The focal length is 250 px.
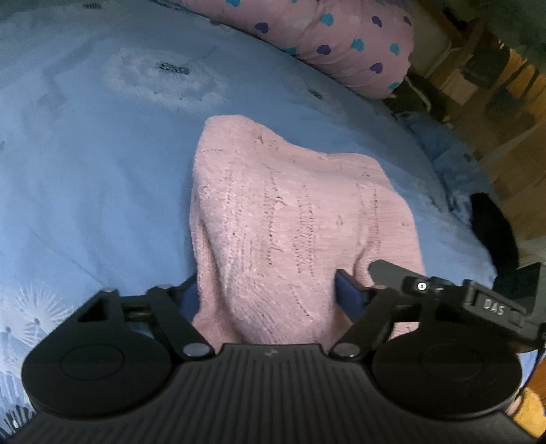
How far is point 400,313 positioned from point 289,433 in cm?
6.7

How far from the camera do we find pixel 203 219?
0.459 ft

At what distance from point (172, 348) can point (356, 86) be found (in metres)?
0.877

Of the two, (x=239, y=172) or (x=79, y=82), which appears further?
(x=79, y=82)

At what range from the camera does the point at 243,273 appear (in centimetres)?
12.3

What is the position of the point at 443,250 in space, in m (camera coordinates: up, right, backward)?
(-0.065, 0.313, -0.391)

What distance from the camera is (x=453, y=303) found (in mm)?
75

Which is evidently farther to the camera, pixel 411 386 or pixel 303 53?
pixel 303 53

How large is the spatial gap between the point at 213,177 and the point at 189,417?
0.413 ft

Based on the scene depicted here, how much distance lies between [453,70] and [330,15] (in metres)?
1.064

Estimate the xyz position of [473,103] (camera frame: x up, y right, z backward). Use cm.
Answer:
(57.5, 103.4, -91.8)

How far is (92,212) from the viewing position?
0.135 meters

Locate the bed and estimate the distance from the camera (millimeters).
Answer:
[102, 178], 153 millimeters

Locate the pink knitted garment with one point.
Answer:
(283,212)

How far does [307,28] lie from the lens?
0.564m

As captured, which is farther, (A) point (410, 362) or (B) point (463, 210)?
(B) point (463, 210)

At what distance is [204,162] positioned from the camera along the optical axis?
151mm

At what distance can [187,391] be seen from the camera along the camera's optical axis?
0.144ft

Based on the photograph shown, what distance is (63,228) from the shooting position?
117 millimetres
